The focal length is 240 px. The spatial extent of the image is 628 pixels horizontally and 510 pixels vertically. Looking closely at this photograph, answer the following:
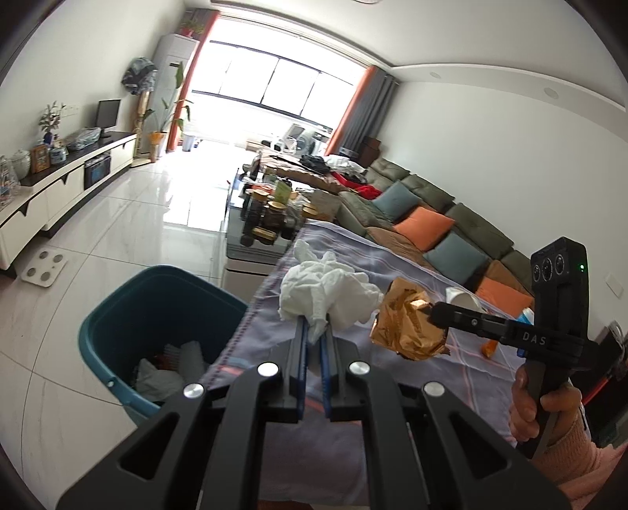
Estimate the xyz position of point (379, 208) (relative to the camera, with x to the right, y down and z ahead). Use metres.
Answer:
(0.606, -0.500, 2.208)

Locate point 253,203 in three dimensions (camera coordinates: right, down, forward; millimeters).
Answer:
(-278, -256, 1027)

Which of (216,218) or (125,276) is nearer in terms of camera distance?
(125,276)

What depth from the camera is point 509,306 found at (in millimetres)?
1074

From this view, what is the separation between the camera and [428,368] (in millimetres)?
244

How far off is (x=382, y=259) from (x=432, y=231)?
5.074 ft

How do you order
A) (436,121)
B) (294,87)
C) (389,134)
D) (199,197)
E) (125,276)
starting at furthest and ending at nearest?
(294,87), (389,134), (436,121), (199,197), (125,276)

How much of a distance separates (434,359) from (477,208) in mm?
2087

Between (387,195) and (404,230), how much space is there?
1.662 feet

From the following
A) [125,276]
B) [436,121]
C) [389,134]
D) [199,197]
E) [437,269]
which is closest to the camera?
[125,276]

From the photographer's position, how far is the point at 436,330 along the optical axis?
0.19m

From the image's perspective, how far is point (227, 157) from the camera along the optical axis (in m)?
3.25

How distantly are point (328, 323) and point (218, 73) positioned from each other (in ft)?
15.98

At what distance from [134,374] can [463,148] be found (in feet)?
9.16

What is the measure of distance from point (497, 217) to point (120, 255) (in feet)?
8.82

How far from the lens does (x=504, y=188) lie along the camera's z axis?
153.6 cm

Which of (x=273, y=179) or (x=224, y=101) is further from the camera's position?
(x=224, y=101)

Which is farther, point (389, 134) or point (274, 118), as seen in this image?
point (274, 118)

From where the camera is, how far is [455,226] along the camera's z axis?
1722 millimetres

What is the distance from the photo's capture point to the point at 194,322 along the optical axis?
12.12 inches

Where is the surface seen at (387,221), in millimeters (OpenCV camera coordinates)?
(635, -353, 2050)

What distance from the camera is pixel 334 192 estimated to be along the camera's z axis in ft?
7.70

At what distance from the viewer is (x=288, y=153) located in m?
3.12
